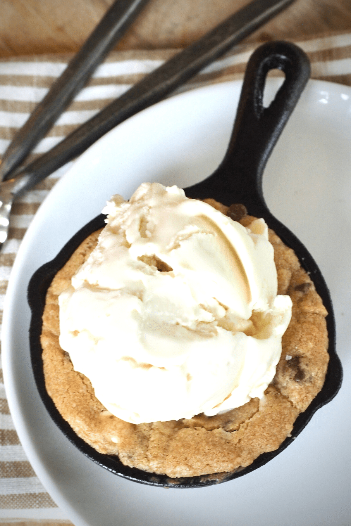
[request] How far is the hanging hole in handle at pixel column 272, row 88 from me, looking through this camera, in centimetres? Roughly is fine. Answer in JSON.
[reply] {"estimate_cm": 30}
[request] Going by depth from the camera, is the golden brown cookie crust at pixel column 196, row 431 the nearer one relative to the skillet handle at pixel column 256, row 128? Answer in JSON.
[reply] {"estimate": true}
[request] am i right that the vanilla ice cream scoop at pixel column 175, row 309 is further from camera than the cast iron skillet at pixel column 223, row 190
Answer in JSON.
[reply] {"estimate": false}
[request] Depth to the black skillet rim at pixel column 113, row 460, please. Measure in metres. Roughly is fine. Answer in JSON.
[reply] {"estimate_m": 0.24}
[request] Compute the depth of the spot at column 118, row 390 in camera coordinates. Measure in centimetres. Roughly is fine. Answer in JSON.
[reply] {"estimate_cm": 22}
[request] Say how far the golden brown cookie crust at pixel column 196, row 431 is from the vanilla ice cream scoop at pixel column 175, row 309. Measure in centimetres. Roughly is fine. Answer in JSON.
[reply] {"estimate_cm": 5}
